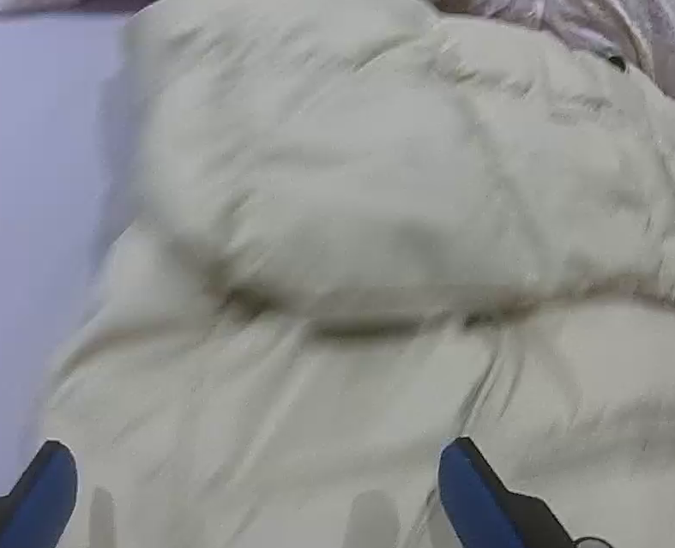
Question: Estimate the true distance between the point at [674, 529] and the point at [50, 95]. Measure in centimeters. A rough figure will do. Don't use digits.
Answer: Thirty-nine centimetres.

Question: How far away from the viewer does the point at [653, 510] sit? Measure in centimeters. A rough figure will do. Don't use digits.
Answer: Fifteen centimetres.

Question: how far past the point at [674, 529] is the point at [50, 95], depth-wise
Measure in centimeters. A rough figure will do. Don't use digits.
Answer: Twelve centimetres.

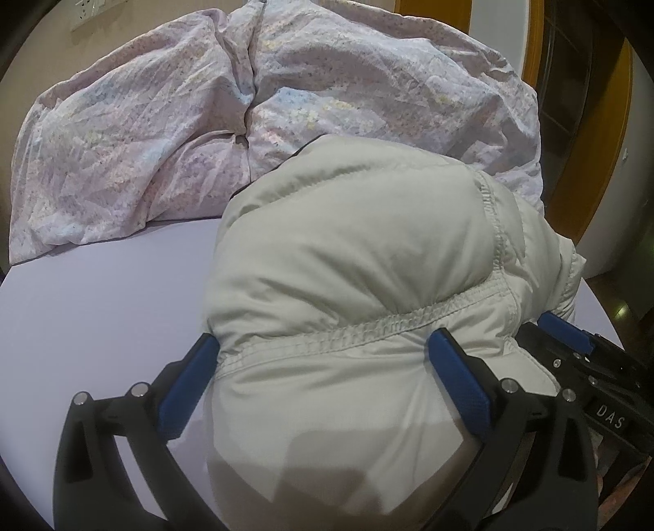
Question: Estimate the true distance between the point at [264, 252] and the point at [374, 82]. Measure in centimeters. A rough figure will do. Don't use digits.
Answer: Thirty centimetres.

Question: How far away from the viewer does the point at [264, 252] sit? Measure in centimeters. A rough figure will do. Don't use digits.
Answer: Eleven centimetres.

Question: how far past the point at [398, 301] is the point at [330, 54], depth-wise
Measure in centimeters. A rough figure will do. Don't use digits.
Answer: Thirteen centimetres.

